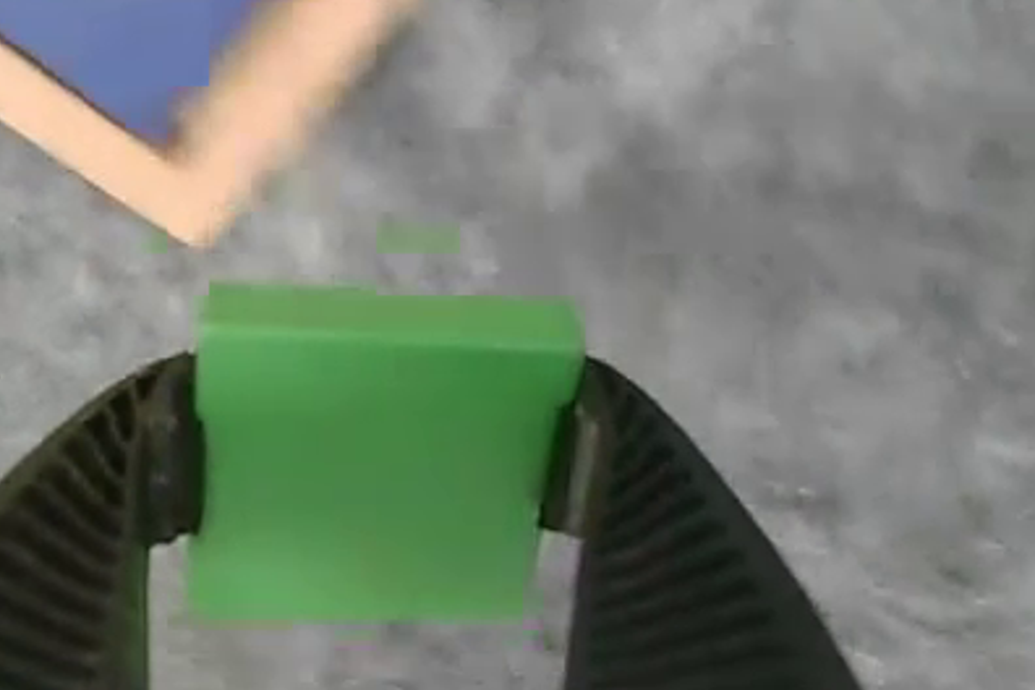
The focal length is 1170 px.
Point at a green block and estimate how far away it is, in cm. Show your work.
Location: (380, 427)
Edges: (206, 450), (546, 462)
Apparent size = sqrt((546 - 206)^2 + (462 - 450)^2) = 340 px
Real size ≈ 3.6 cm
Depth = focal length * real size / apparent size = 1170 * 3.6 / 340 = 12.4 cm
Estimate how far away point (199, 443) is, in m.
0.121
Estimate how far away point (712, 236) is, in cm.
17.4
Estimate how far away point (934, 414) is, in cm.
18.7
